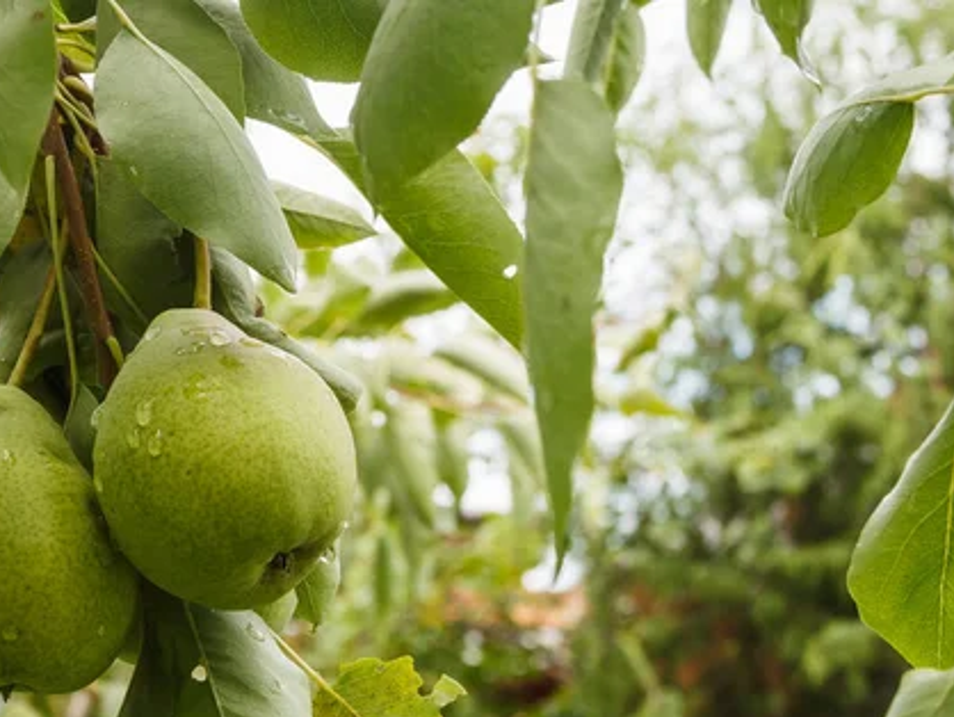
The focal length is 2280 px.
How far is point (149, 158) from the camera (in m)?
0.587
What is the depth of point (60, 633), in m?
0.601
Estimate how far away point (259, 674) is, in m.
0.639
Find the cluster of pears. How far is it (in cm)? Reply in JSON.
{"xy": [144, 510], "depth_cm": 59.6}
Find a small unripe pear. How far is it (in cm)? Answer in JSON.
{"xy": [222, 462], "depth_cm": 59.5}
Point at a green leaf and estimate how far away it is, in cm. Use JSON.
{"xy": [564, 270], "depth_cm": 48.3}
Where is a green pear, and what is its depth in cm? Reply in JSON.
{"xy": [1, 562], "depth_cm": 60.2}
